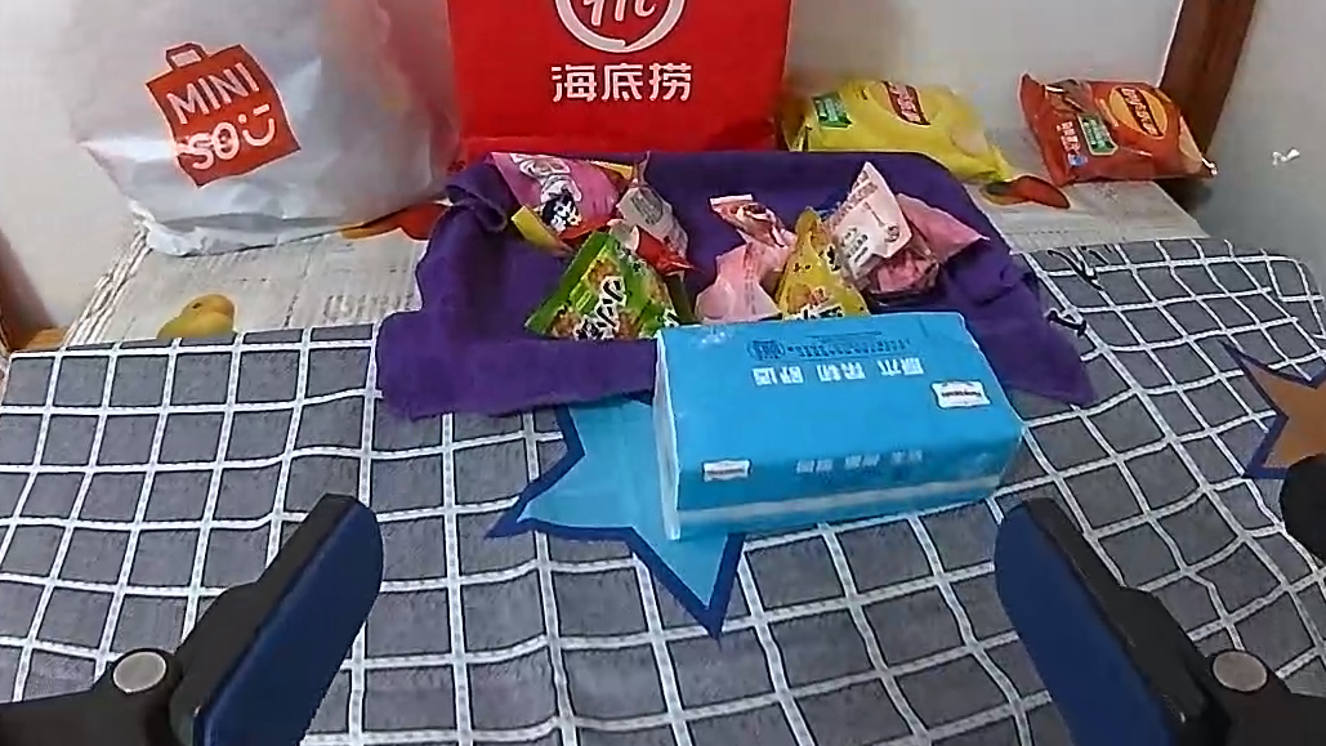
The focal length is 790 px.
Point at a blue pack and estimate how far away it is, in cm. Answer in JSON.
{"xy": [784, 421], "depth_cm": 32.5}
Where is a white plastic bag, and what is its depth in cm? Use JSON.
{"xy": [211, 26], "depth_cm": 39.7}
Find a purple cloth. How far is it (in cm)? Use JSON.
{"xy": [461, 352], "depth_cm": 37.9}
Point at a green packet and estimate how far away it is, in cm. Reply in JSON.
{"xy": [606, 299], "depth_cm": 40.7}
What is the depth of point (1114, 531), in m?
0.340
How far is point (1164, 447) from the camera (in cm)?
37.9
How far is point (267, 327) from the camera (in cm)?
44.1
